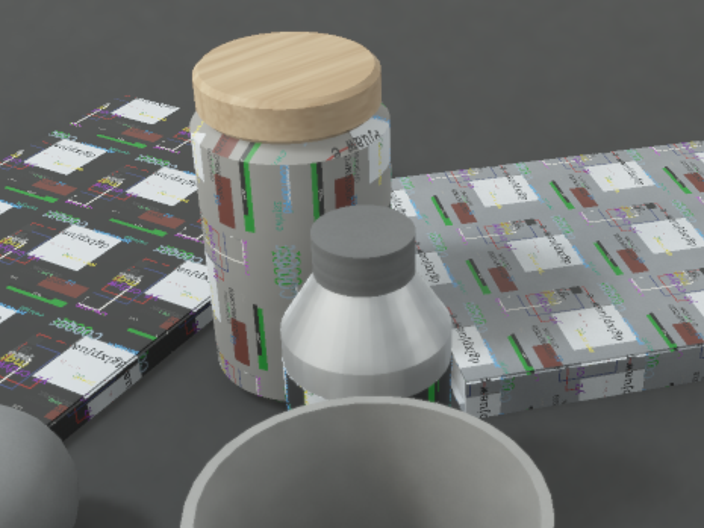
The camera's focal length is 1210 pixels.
> Determine whether the jar at (276, 176) is located at a distance greater than 70 cm from the camera. Return a boolean.
false
> Distance from the jar at (276, 176) to point (417, 138)? Tell me briefly.
Straight line: 25.3 cm.
> Guess how far point (454, 363) is from the lens. Tell me briefly.
Depth: 45.0 cm.
> Depth estimate for the book at (32, 276), please. Tell me briefly.
51.1 cm.
> Need depth of point (700, 192) from the camera. Tell me briefly.
About 54.0 cm.
